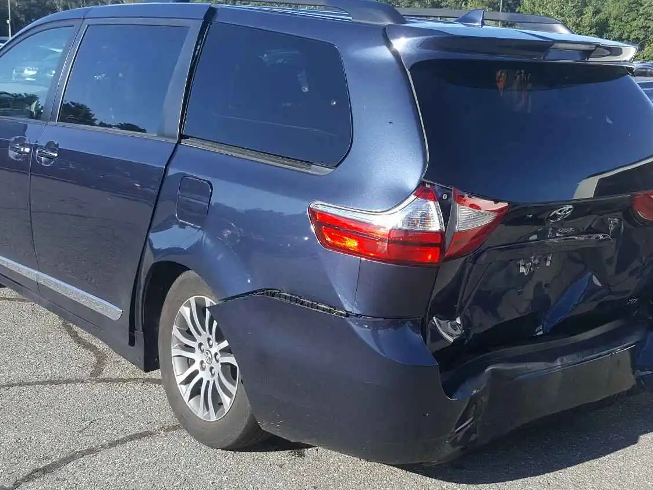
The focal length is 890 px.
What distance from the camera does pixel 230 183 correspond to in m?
3.48

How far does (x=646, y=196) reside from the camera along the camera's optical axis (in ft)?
12.1

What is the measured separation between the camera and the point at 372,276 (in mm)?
2989

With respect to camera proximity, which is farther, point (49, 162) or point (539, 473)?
point (49, 162)

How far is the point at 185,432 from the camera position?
398cm

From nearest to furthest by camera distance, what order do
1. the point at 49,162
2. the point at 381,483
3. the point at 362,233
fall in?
the point at 362,233
the point at 381,483
the point at 49,162

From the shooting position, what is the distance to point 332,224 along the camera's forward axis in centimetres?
307

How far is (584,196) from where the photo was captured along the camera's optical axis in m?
3.38

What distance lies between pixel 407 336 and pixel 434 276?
0.23 meters

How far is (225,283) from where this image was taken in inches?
134

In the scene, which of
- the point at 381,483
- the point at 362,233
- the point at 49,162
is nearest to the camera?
the point at 362,233

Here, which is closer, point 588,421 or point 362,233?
point 362,233

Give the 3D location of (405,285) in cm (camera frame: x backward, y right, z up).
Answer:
(-299, 27, -14)

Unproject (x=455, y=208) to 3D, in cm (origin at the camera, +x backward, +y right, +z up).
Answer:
(-302, 44, 12)

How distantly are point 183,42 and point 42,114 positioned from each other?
47.4 inches

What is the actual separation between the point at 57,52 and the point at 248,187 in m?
2.06

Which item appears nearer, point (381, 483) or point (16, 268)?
point (381, 483)

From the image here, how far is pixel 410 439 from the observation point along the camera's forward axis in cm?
311

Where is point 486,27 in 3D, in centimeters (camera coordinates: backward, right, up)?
(-396, 72, 98)

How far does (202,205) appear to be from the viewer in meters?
3.57

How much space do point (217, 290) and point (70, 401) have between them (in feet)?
4.22

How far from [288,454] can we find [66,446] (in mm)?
944

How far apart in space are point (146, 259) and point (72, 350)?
1316 millimetres
